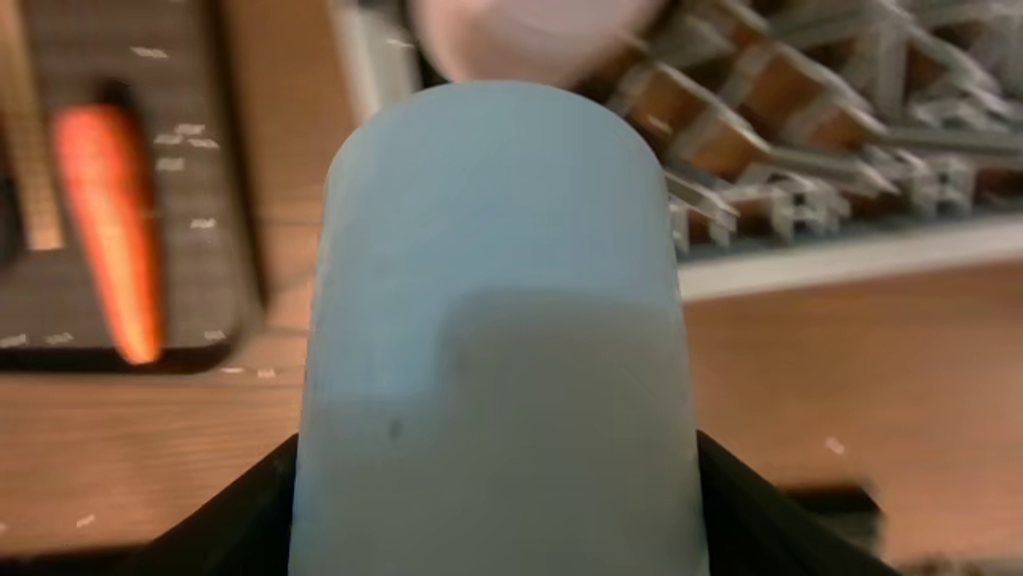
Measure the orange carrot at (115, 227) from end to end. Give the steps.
Physical size: about 13.7 cm
Edges: (89, 105), (144, 361)
Size in the image = sqrt((144 - 89)^2 + (361 - 105)^2) = 262 px
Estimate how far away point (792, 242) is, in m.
0.250
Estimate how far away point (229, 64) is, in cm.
25.0
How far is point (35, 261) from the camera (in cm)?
28.6
